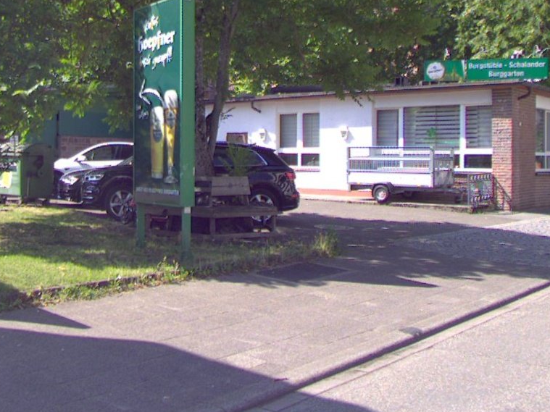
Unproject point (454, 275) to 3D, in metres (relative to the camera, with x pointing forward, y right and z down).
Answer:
(9.89, 2.16, 0.81)

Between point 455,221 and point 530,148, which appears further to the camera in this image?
point 530,148

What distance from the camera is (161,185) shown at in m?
9.32

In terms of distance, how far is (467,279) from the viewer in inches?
377

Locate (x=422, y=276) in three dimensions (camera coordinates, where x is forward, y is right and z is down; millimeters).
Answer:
(9626, 1740, 814)

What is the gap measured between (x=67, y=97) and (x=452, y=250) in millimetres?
9020

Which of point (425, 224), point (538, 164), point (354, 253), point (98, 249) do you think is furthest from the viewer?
point (538, 164)

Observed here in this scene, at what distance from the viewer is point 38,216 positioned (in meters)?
13.0

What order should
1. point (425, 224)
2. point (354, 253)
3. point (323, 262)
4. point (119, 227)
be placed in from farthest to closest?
point (425, 224)
point (119, 227)
point (354, 253)
point (323, 262)

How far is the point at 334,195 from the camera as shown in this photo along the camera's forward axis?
23.3m

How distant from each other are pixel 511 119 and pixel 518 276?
11906mm

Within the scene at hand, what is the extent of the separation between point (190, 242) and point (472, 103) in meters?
13.6

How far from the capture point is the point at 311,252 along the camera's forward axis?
10.5 m

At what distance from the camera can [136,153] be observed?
982 centimetres

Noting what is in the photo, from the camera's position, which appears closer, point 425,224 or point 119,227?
point 119,227

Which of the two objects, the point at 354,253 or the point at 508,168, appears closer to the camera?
the point at 354,253

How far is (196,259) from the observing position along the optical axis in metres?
9.05

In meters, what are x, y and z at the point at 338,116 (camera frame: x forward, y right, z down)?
(24.02, 1.94, -2.78)

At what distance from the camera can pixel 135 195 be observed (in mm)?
9859

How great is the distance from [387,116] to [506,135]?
142 inches

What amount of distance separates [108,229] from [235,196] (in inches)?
85.5

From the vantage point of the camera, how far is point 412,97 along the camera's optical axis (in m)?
22.8

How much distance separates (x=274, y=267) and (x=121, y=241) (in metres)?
2.27
